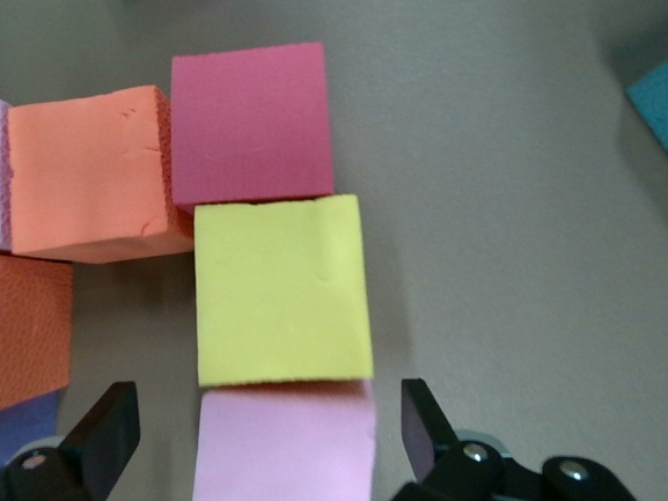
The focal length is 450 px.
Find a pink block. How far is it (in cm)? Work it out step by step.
Pixel: (249, 108)
Edge pixels: (173, 134), (327, 119)
Apparent size = √((327 − 173)² + (134 − 119)²) = 155 px
Actual size ≈ 5.7 cm
Depth = focal length × actual size ÷ apparent size = 450 × 5.7 ÷ 155 = 16.5 cm
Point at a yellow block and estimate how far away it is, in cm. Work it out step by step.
Pixel: (283, 316)
Edge pixels: (278, 203), (286, 380)
Apparent size = √((286 − 278)² + (380 − 203)²) = 177 px
Actual size ≈ 6.1 cm
Depth = focal length × actual size ÷ apparent size = 450 × 6.1 ÷ 177 = 15.5 cm
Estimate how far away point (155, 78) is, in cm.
23.6
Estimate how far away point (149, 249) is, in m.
0.20
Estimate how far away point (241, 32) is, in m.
0.24
